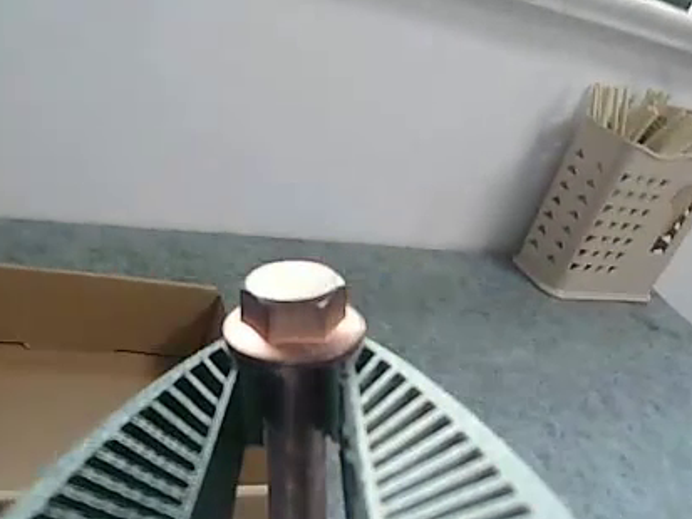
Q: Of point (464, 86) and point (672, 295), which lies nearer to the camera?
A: point (464, 86)
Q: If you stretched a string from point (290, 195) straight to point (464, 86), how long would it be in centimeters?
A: approximately 16.8 centimetres
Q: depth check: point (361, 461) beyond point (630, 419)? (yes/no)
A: no
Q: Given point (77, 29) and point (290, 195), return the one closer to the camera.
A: point (77, 29)
